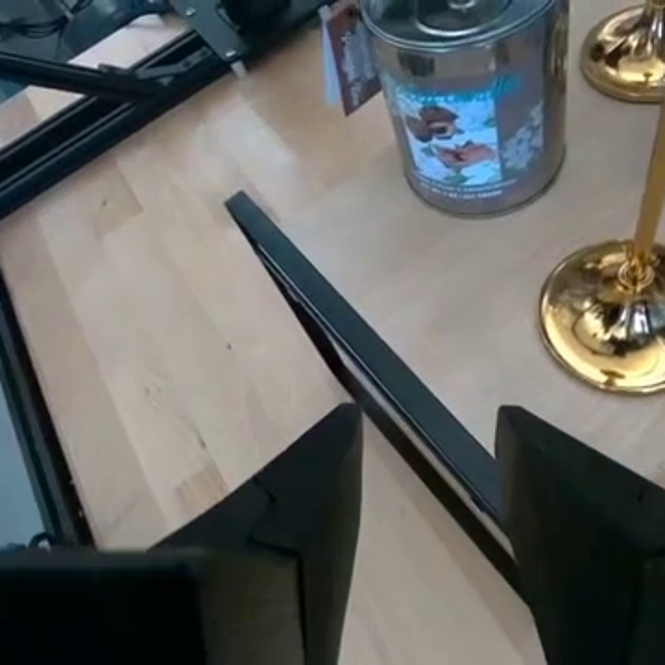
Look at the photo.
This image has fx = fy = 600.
Q: How far does the hand need to go straight ahead to be even with the knobbed lid?
1) 27.9 cm 2) 12.7 cm
A: 2
Q: Looking through the gripper camera, what's the vertical distance between the gripper's aim line and the knobbed lid?
1) down: 8.0 cm 2) up: 8.0 cm
A: 2
